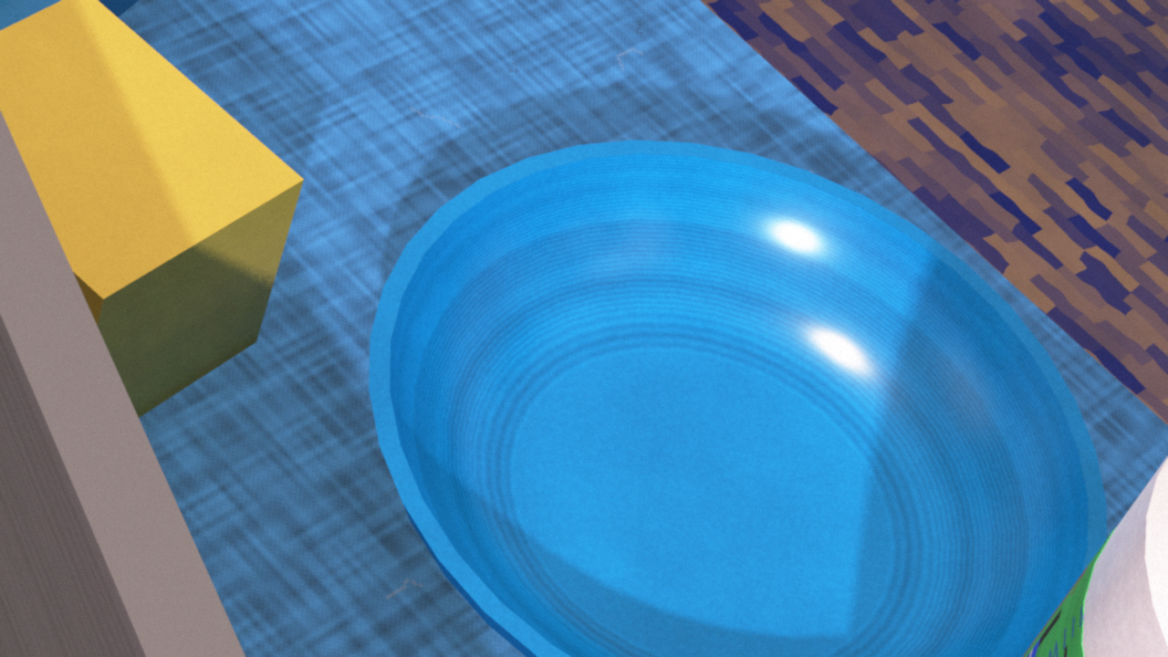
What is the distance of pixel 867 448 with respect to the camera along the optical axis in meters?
0.42

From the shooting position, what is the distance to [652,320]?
1.378ft

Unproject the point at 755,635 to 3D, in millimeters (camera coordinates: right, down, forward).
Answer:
(25, 45, 387)

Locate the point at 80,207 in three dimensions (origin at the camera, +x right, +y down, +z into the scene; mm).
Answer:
(-69, -16, 360)

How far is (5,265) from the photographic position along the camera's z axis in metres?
0.30

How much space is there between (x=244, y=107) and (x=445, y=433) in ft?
0.25

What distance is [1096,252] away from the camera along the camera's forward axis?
6.224 feet

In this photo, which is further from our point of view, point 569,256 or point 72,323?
point 569,256

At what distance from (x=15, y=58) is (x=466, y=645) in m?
0.10

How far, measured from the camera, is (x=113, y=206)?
0.36 metres

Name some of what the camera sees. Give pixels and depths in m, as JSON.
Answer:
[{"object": "bowl", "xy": [724, 418], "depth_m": 0.413}]

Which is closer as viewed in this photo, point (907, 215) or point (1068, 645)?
point (1068, 645)

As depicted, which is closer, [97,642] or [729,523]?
[97,642]

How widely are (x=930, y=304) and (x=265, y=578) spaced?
0.12 meters

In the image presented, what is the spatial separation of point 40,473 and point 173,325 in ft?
0.27

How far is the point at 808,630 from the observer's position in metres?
0.39

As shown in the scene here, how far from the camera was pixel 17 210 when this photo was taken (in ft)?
1.00

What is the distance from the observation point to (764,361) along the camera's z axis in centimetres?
42.2
